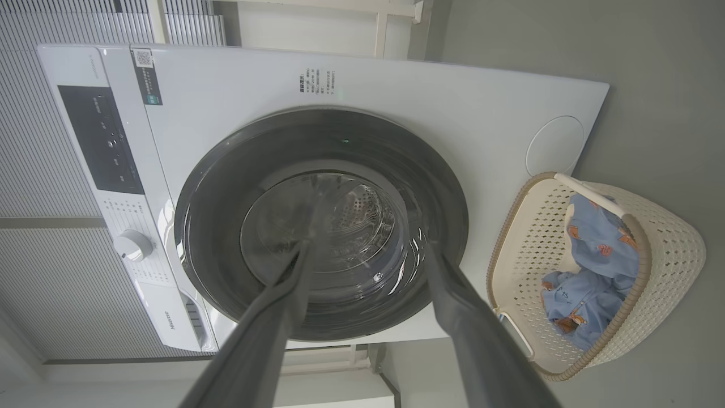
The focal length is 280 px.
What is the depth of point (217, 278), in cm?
48.1
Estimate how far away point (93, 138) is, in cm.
38.0
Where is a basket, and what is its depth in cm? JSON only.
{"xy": [674, 244], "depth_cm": 30.3}
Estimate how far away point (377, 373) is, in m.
1.924
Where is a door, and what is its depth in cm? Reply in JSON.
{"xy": [226, 170], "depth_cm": 37.6}
